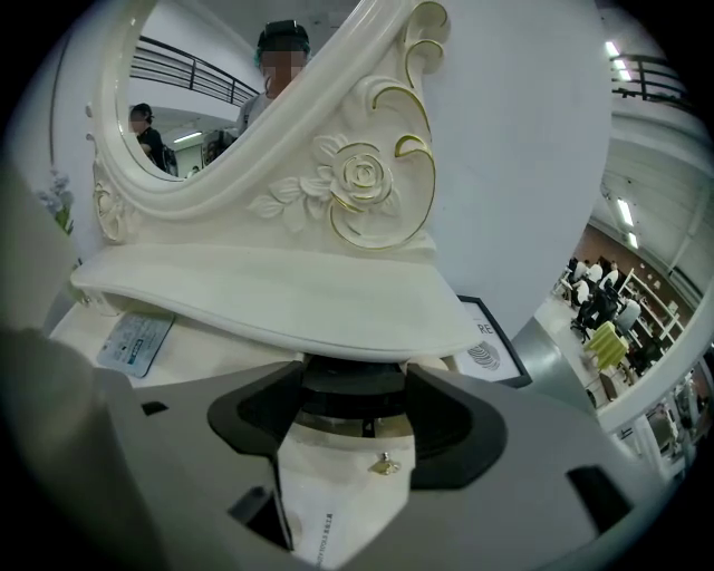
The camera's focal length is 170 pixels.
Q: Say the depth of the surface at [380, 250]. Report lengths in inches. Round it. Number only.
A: 8
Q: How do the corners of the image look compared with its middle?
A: The corners are black, while the middle is lit and visible.
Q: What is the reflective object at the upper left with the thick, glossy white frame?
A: It is a mirror.
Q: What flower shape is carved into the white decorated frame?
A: The carving is shaped like a rose with leaves.
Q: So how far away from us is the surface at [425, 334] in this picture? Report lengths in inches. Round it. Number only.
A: 5
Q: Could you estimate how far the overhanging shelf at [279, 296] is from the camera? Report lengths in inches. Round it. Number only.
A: 6
